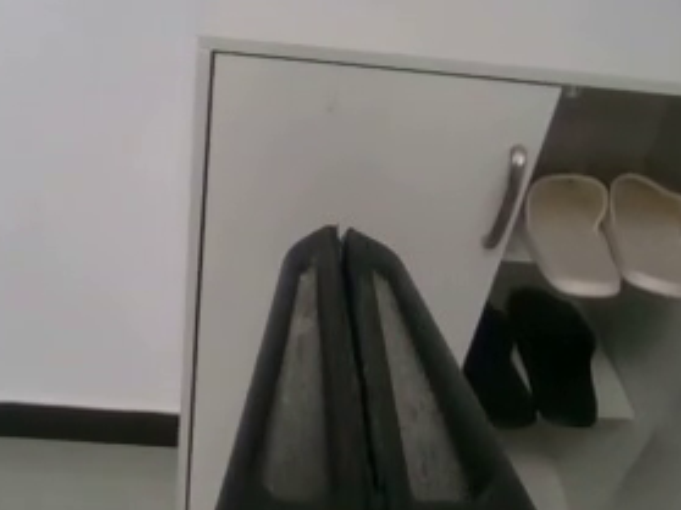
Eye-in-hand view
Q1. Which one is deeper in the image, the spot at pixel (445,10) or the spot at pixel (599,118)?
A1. The spot at pixel (599,118).

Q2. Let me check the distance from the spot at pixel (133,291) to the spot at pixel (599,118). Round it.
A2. 54 cm.

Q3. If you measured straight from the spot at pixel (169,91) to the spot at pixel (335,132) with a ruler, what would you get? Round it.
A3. 32 cm.

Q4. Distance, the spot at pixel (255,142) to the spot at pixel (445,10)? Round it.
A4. 17 cm.

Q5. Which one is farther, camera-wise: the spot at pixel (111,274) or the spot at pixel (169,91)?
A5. The spot at pixel (111,274).

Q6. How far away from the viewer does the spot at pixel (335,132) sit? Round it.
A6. 51 cm.

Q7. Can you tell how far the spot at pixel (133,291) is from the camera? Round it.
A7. 92 cm.

